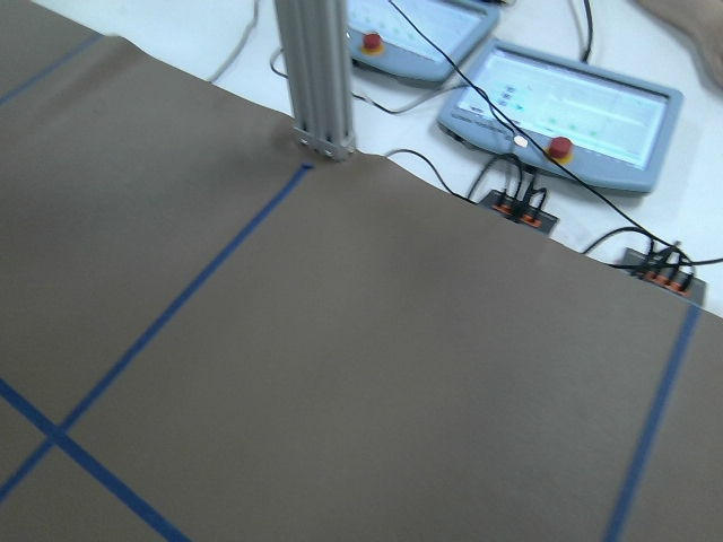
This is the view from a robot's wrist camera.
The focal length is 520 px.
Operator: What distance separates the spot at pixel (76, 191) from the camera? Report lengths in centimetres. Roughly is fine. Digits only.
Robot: 57
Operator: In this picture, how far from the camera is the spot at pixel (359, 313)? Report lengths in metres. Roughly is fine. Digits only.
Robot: 0.48
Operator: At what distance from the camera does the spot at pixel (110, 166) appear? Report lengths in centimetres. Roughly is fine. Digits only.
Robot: 59
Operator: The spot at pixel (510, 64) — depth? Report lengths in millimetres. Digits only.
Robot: 793
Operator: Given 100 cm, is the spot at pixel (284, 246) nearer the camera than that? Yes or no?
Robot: yes
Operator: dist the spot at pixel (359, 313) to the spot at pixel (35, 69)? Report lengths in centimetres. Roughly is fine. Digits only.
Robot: 57
